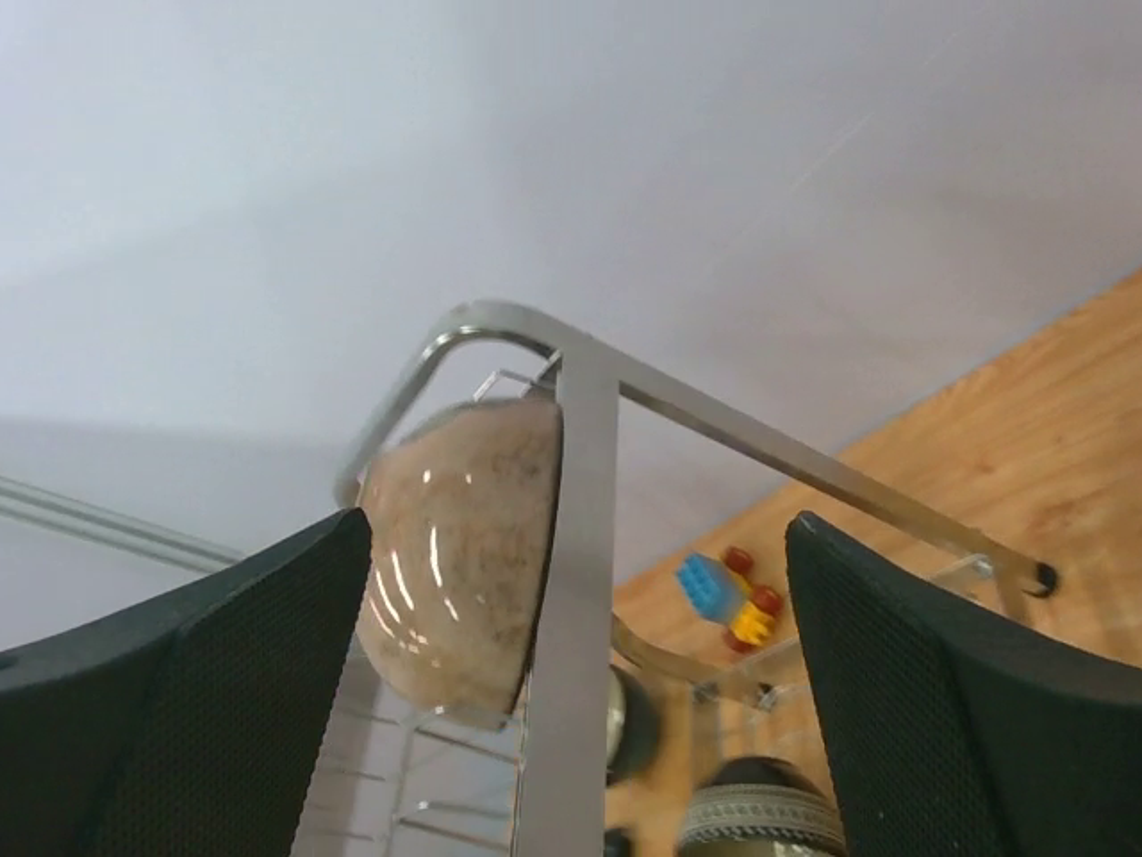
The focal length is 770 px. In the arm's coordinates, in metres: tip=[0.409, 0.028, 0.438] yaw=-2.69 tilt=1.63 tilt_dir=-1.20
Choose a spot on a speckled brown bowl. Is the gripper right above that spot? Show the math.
Speckled brown bowl: pixel (459, 491)
Where the gripper would land: right of the image
Error right in the image: about -0.088 m
Error up in the image: about 0.076 m
Image right, in the arm's axes = (cos(yaw), sin(yaw)) = (cos(-2.69), sin(-2.69)) = (-0.900, -0.436)
Image up, in the arm's axes = (-sin(yaw), cos(yaw)) = (0.436, -0.900)
Move = error right * image right + error up * image up = -0.088 * (-0.900, -0.436) + 0.076 * (0.436, -0.900) = (0.112, -0.030) m
Goal = tip + move = (0.409, 0.028) + (0.112, -0.030) = (0.521, -0.002) m
Distance to move = sqrt(0.112^2 + (-0.030)^2) = 0.116 m
Lined up (within 0.02 m)? 0.116 >= 0.02, so no
